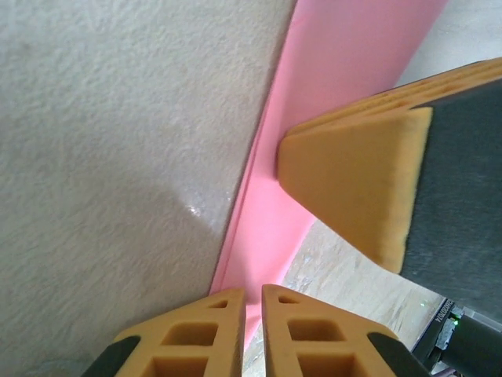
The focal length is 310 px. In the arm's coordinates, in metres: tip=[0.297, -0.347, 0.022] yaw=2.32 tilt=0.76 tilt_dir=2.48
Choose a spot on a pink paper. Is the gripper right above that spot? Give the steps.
Pink paper: pixel (349, 49)
Where the gripper would land: (243, 293)
Gap right in the picture ≈ 0.044 m
Gap up in the picture ≈ 0.072 m
Picture right, in the arm's axes = (cos(yaw), sin(yaw)) = (cos(2.32), sin(2.32)) = (-0.681, 0.732)
Picture up, in the arm's axes = (-sin(yaw), cos(yaw)) = (-0.732, -0.681)
Move = gap right × picture right + gap up × picture up = 0.044 × (-0.681, 0.732) + 0.072 × (-0.732, -0.681) = (-0.083, -0.017) m
New position = tip + move = (0.297, -0.347) + (-0.083, -0.017) = (0.214, -0.364) m
Length of the move = √((-0.083)² + (-0.017)²) = 0.085 m
Lined up (within 0.02 m)? 0.085 ≥ 0.02, so no
